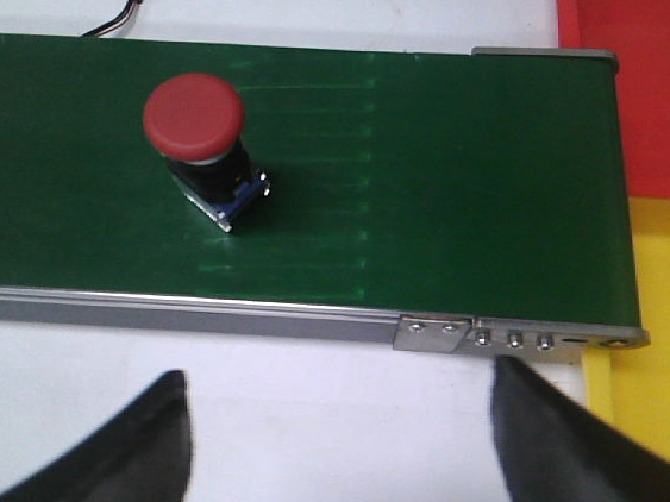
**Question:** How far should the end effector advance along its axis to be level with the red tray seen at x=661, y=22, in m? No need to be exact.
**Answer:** roughly 0.34 metres

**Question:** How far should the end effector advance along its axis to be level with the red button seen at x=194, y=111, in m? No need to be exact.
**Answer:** roughly 0.12 metres

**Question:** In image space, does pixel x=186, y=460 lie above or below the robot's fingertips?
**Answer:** below

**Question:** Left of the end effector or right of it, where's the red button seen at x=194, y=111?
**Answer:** left

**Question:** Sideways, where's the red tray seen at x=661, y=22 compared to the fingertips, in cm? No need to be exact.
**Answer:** right: 22 centimetres

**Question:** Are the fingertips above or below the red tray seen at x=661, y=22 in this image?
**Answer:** below

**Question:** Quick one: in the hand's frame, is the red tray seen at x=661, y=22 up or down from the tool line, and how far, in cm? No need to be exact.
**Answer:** up: 7 centimetres

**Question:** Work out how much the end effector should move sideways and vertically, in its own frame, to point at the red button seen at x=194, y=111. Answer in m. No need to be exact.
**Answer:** left: 0.06 metres, then up: 0.04 metres

